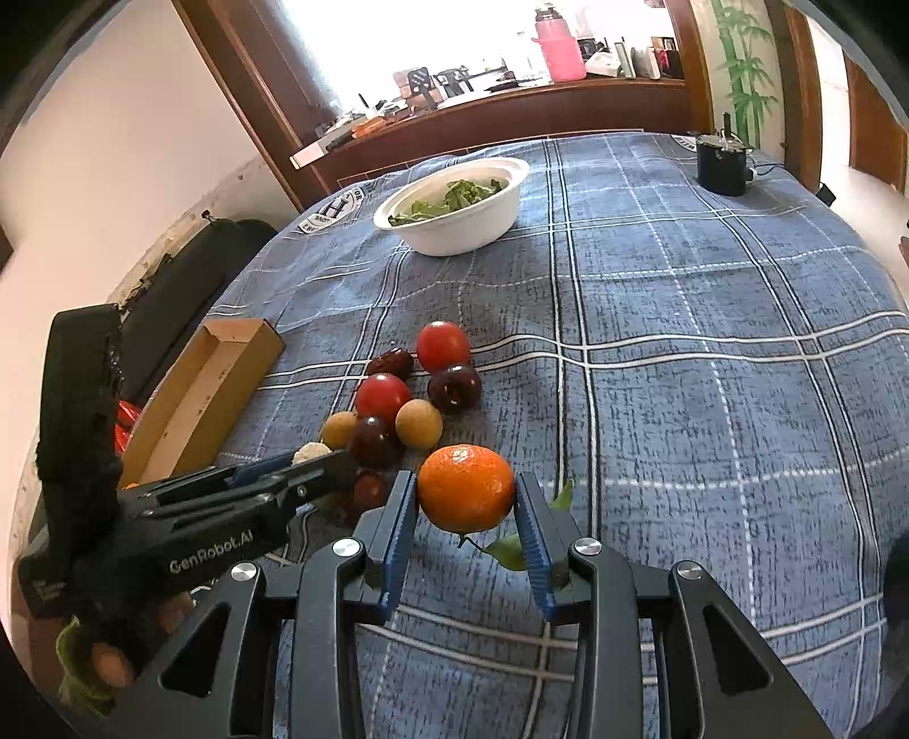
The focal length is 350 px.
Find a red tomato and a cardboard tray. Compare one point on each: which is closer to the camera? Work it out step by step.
Red tomato: at (443, 345), depth ≈ 19.7 cm
Cardboard tray: at (203, 393), depth ≈ 33.5 cm
Compare the depths: 19.7 < 33.5
Closer: red tomato
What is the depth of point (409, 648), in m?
0.12
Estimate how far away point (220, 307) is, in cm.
44.7
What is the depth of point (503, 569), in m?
0.14
